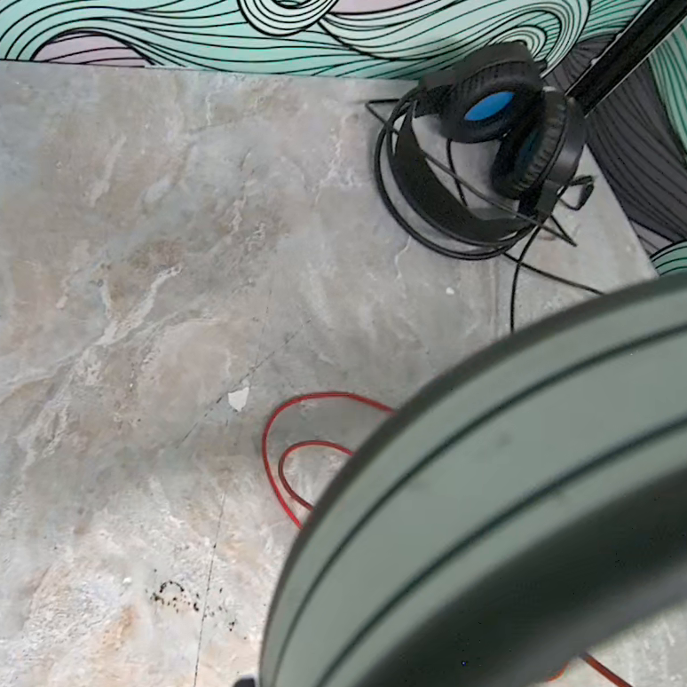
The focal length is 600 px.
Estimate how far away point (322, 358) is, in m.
0.49
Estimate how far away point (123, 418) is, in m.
0.42
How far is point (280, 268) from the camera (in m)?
0.52
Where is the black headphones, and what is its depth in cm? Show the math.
Location: (489, 98)
Opposite edges: (418, 215), (561, 91)
Span in pixels = √((561 - 418)² + (215 - 91)²) = 189 px
Real span ≈ 18.9 cm
Distance from the camera = focal length × real span / span in pixels = 600 × 18.9 / 189 = 60.0 cm
